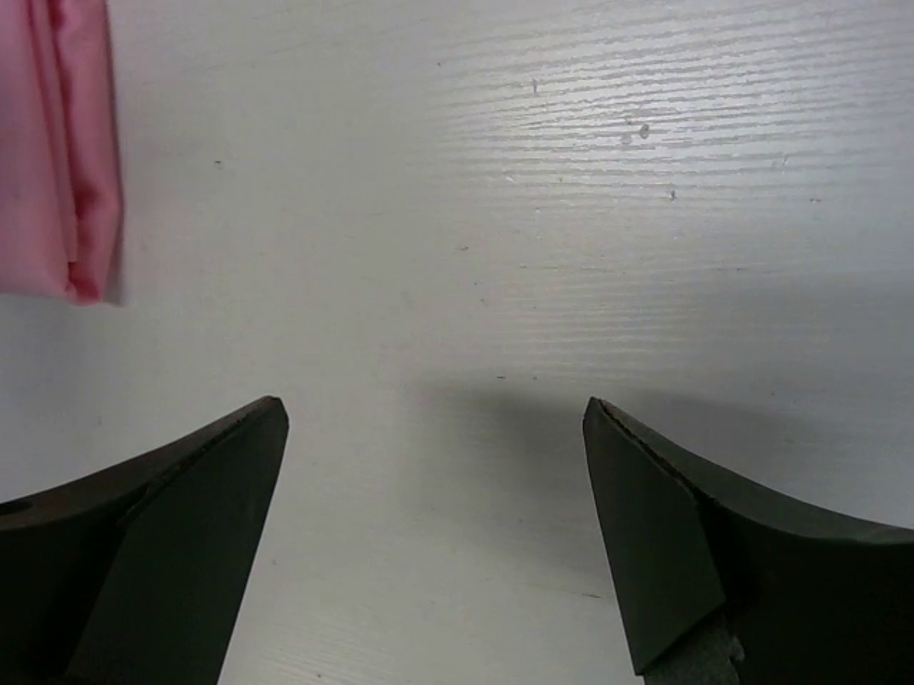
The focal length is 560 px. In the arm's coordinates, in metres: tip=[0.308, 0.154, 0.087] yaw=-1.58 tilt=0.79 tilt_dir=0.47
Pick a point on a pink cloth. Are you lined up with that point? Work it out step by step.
Pink cloth: at (59, 146)
Where the gripper would land if lowered straight down: (523, 358)
Gap right in the picture ~ -0.239 m
Gap up in the picture ~ 0.090 m
Picture right, in the arm's axes = (cos(yaw), sin(yaw)) = (cos(-1.58), sin(-1.58)) = (-0.009, -1.000)
Picture up, in the arm's axes = (-sin(yaw), cos(yaw)) = (1.000, -0.009)
Move = gap right * picture right + gap up * picture up = -0.239 * (-0.009, -1.000) + 0.090 * (1.000, -0.009) = (0.092, 0.238) m
New position = tip + move = (0.308, 0.154) + (0.092, 0.238) = (0.400, 0.392) m
Length of the move = sqrt(0.092**2 + 0.238**2) = 0.255 m
Lined up (within 0.02 m)? 0.255 >= 0.02, so no
